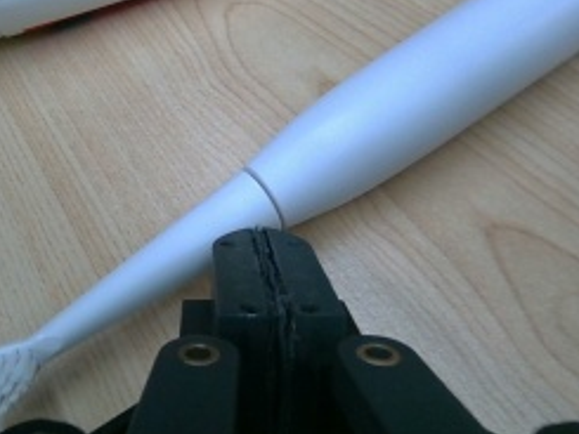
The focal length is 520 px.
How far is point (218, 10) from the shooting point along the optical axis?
158 millimetres

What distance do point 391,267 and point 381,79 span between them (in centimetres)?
4.1

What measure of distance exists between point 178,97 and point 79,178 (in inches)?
1.40

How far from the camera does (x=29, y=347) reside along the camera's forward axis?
8.2 cm

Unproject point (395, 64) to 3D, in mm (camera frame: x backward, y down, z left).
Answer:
(-119, -33, -23)

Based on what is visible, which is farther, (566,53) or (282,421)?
(566,53)

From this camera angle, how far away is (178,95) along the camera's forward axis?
0.470 ft

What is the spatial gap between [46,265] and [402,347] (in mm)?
89

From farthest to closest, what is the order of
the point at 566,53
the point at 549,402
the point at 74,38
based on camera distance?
the point at 74,38 > the point at 566,53 > the point at 549,402

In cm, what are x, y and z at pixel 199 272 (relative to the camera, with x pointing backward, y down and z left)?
(-9.3, 1.0, 1.7)

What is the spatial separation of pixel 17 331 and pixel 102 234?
0.100 feet

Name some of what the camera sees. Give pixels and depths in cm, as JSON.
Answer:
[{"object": "white electric toothbrush", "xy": [374, 121], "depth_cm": 11.3}]

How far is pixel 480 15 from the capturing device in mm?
122

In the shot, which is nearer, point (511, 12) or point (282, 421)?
point (282, 421)

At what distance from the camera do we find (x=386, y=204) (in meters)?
0.125

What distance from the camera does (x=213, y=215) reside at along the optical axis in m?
0.092

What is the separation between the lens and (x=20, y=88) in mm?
147

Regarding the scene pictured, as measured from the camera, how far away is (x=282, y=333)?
7.5 cm
